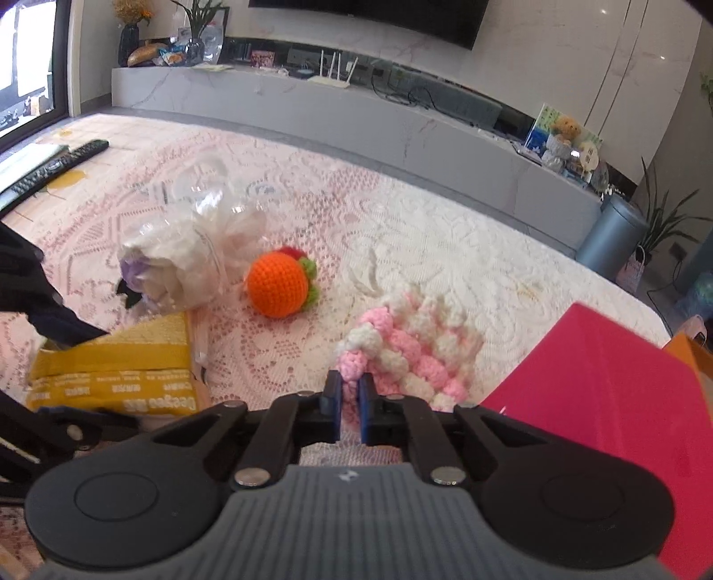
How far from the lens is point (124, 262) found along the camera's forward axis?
161 millimetres

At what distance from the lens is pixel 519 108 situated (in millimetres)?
1309

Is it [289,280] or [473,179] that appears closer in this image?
[289,280]

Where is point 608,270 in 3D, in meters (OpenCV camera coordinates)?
(1.199, -0.156, 1.234)

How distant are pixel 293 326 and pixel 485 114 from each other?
1.712 meters

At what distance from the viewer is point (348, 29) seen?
1277 millimetres

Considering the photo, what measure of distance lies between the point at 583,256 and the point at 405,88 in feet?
4.023

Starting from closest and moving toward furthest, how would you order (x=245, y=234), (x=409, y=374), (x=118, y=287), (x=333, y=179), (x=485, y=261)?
(x=409, y=374) < (x=118, y=287) < (x=245, y=234) < (x=485, y=261) < (x=333, y=179)

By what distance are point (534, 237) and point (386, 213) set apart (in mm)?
1344

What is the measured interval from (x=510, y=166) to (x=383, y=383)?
5.004 ft

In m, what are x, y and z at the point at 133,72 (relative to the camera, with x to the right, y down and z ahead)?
(-1.451, -1.518, 1.418)

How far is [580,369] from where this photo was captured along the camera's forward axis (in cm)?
9.2

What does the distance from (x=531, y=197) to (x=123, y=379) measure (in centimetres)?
166.2

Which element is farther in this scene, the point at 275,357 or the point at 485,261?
the point at 485,261

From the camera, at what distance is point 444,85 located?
1387mm

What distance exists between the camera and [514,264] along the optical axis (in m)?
0.340

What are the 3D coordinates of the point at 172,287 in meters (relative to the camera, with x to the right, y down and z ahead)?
(-0.102, -0.009, 0.168)

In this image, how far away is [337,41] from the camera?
1343 mm

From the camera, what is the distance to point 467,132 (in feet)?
4.247

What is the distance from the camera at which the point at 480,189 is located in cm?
144.5

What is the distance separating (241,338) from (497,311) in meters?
0.210

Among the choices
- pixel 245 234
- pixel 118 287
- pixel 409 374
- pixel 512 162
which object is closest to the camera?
pixel 409 374

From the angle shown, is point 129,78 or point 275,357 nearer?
point 275,357
